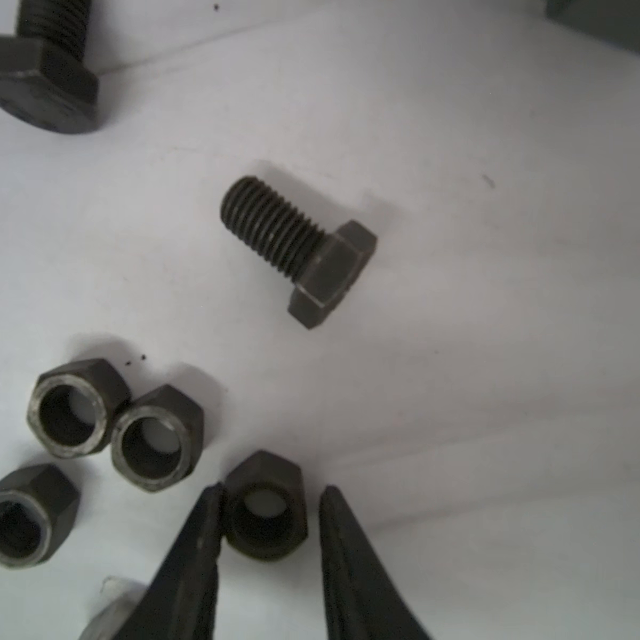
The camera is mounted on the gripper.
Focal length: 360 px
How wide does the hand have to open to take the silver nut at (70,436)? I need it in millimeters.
Width-wise, the silver nut at (70,436) comes in at 20mm.
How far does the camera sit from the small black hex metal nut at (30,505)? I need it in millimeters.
From the lens, the small black hex metal nut at (30,505) is about 90mm away.
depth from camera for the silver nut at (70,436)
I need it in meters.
The silver nut at (70,436) appears at a camera distance of 0.092m.
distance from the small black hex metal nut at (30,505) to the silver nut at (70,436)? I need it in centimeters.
The estimated distance from the silver nut at (70,436) to the small black hex metal nut at (30,505) is 1.8cm.
